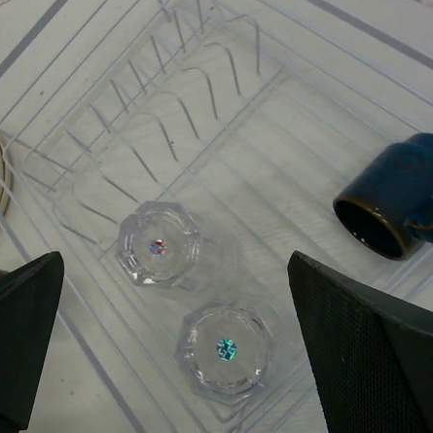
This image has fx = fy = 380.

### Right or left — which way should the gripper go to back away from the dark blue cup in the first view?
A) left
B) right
A

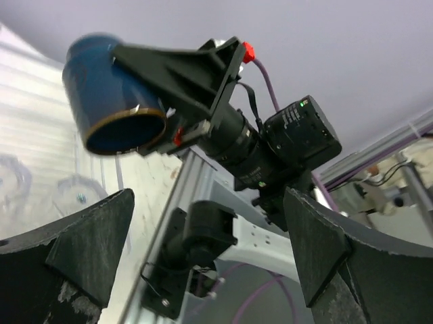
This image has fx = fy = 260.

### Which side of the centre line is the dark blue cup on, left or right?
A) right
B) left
B

